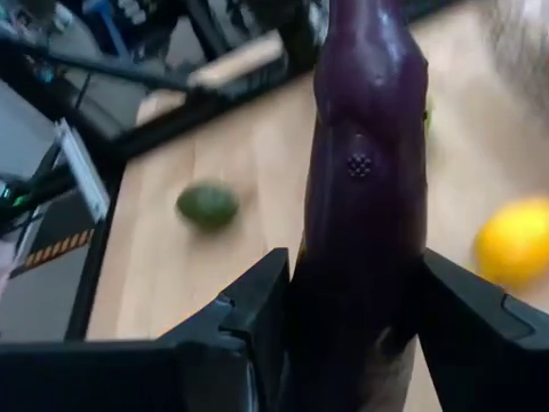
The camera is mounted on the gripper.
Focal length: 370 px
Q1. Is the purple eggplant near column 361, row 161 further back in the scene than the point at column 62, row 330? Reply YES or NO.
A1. NO

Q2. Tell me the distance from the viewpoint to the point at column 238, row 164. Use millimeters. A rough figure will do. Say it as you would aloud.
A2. Four hundred ninety-eight millimetres

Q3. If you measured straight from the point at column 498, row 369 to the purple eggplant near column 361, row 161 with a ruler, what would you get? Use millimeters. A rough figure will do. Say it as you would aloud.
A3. Forty-four millimetres

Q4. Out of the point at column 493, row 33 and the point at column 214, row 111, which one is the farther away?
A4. The point at column 214, row 111

